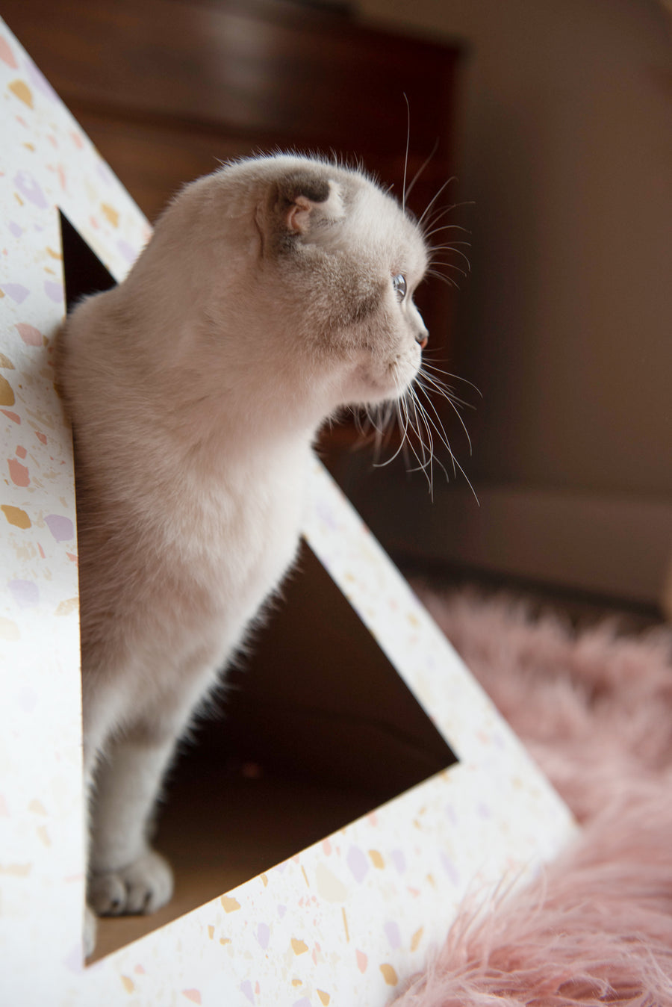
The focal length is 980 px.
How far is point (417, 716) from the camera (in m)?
0.56
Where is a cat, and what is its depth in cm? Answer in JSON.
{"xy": [213, 451], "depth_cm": 43.4}
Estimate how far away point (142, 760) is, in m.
0.51
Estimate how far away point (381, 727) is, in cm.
57.0
